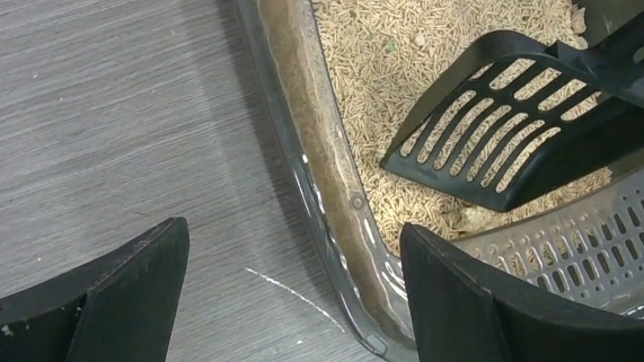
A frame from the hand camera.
left or right for the litter box at (590, 250)
Answer in a sentence. That's right.
gripper pushed 0.02 meters where it points... still short of the litter box at (590, 250)? Yes or no? Yes
